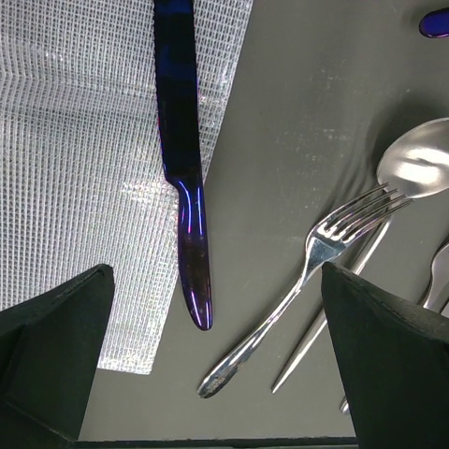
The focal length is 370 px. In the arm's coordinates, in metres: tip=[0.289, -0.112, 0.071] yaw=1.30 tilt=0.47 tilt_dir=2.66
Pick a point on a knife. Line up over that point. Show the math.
Knife: at (174, 14)
Where the gripper would land: (206, 221)
Error right in the picture ≈ -0.012 m
Error up in the picture ≈ 0.097 m
Picture right, in the arm's axes = (cos(yaw), sin(yaw)) = (cos(1.30), sin(1.30)) = (0.267, 0.964)
Picture up, in the arm's axes = (-sin(yaw), cos(yaw)) = (-0.964, 0.267)
Move = error right · picture right + error up · picture up = -0.012 · (0.267, 0.964) + 0.097 · (-0.964, 0.267) = (-0.097, 0.014) m
Goal = tip + move = (0.289, -0.112) + (-0.097, 0.014) = (0.192, -0.098) m
Distance to move = √((-0.097)² + 0.014²) = 0.098 m
Lined up before moving (within 0.02 m)? 0.098 ≥ 0.02, so no
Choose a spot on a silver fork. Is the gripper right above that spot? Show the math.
Silver fork: at (359, 215)
Where the gripper would land: (206, 221)
Error right in the picture ≈ 0.088 m
Error up in the picture ≈ -0.003 m
Picture right, in the arm's axes = (cos(yaw), sin(yaw)) = (cos(1.30), sin(1.30)) = (0.267, 0.964)
Picture up, in the arm's axes = (-sin(yaw), cos(yaw)) = (-0.964, 0.267)
Move = error right · picture right + error up · picture up = 0.088 · (0.267, 0.964) + (-0.003) · (-0.964, 0.267) = (0.026, 0.084) m
Goal = tip + move = (0.289, -0.112) + (0.026, 0.084) = (0.315, -0.028) m
Distance to move = √(0.026² + 0.084²) = 0.088 m
Lined up (within 0.02 m)? 0.088 ≥ 0.02, so no
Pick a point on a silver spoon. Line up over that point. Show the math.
Silver spoon: at (440, 152)
Where the gripper would land: (206, 221)
Error right in the picture ≈ 0.112 m
Error up in the picture ≈ 0.038 m
Picture right, in the arm's axes = (cos(yaw), sin(yaw)) = (cos(1.30), sin(1.30)) = (0.267, 0.964)
Picture up, in the arm's axes = (-sin(yaw), cos(yaw)) = (-0.964, 0.267)
Move = error right · picture right + error up · picture up = 0.112 · (0.267, 0.964) + 0.038 · (-0.964, 0.267) = (-0.007, 0.118) m
Goal = tip + move = (0.289, -0.112) + (-0.007, 0.118) = (0.282, 0.006) m
Distance to move = √((-0.007)² + 0.118²) = 0.118 m
Lined up before moving (within 0.02 m)? 0.118 ≥ 0.02, so no
